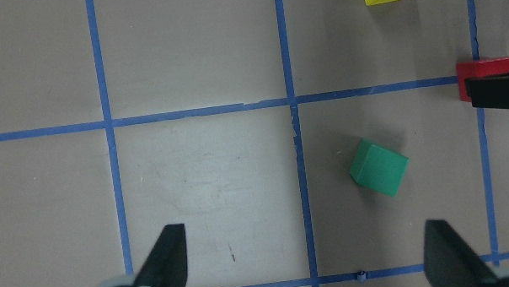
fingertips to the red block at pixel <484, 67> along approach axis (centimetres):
30
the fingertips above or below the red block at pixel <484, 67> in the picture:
below
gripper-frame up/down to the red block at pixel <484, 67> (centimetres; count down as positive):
-5
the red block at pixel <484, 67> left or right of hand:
right
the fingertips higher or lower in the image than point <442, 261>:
higher
